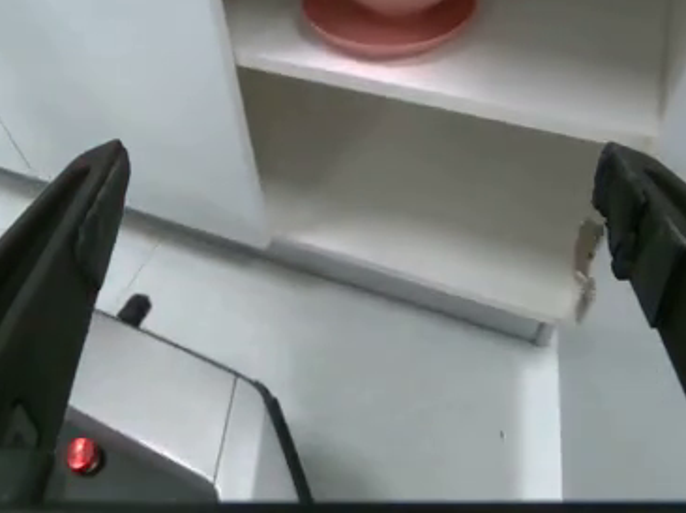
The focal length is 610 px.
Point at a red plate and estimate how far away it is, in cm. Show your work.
Pixel: (373, 36)
Edge pixels: (303, 9), (468, 23)
Size in the image = sqrt((468 - 303)**2 + (23 - 9)**2) = 166 px
Real size ~ 15.2 cm
Distance = focal length * real size / size in the image = 610 * 15.2 / 166 = 55.9 cm
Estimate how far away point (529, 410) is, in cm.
72.8
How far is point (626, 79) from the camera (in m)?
0.498
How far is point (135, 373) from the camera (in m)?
0.525
